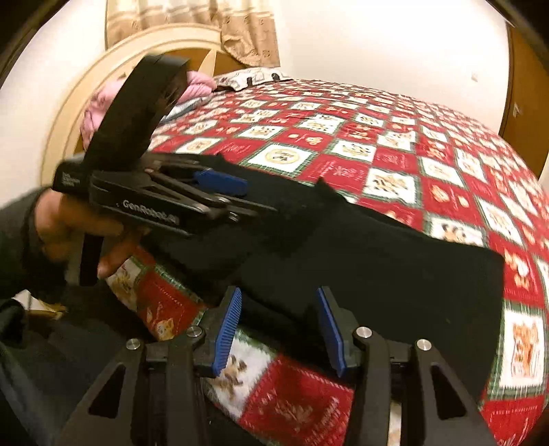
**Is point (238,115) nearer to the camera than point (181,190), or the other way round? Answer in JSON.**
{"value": "point (181,190)"}

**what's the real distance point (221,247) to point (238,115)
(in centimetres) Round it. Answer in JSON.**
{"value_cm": 48}

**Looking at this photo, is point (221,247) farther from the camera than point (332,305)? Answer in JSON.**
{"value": true}

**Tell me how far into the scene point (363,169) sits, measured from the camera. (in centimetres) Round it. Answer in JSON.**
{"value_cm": 29}

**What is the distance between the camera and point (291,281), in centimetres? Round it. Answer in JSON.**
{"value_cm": 16}

